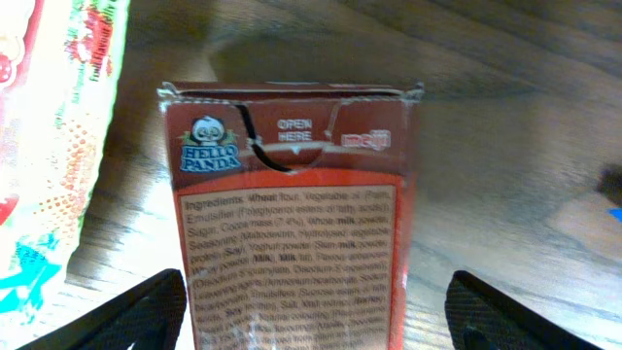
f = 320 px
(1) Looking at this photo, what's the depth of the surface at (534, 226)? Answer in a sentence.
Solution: The surface at (534, 226) sits about 124mm away.
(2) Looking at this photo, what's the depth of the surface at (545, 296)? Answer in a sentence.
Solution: The surface at (545, 296) sits about 130mm away.
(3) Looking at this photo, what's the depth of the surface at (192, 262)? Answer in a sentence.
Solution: The surface at (192, 262) sits about 75mm away.
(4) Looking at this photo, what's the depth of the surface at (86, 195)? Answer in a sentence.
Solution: The surface at (86, 195) sits about 87mm away.
